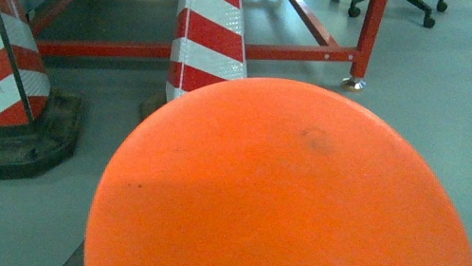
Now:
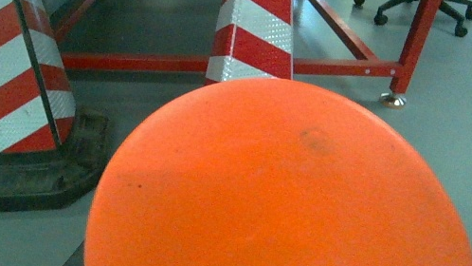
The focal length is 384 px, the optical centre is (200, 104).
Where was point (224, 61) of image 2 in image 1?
[180, 42]
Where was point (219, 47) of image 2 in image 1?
[178, 30]
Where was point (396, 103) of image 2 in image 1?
[356, 86]
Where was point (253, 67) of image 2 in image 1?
[207, 48]
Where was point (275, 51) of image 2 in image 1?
[227, 33]
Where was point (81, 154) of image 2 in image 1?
[53, 129]
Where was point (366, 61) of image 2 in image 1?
[326, 47]
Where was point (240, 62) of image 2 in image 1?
[195, 43]
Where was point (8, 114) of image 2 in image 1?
out of view
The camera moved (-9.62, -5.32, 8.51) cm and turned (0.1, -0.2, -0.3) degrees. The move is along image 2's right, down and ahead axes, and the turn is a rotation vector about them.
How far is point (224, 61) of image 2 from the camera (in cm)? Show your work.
Match in image 1: (180, 42)
Lens distortion: small
Without the rotation = (180, 42) rotated by (-0.1, 0.2, 0.3) degrees = (182, 43)
Disparity in x = 182 - 224 = -42 px
Pixels from centre = 182 - 200 = -18 px
Depth = (focal length · move right - pixels from centre · move ahead) / disparity = (384 · (-9.62) - (-18) · 8.51) / (-42) = (-3694.08 - (-153.18)) / (-42) = -3540.9 / (-42) = 84.3 cm
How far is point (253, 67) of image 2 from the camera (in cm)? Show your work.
Match in image 1: (207, 48)
Lens distortion: small
Without the rotation = (207, 48) rotated by (-0.1, 0.2, 0.3) degrees = (209, 49)
Disparity in x = 209 - 253 = -44 px
Pixels from centre = 209 - 200 = 9 px
Depth = (focal length · move right - pixels from centre · move ahead) / disparity = (384 · (-9.62) - 9 · 8.51) / (-44) = (-3694.08 - 76.59) / (-44) = -3770.67 / (-44) = 85.7 cm
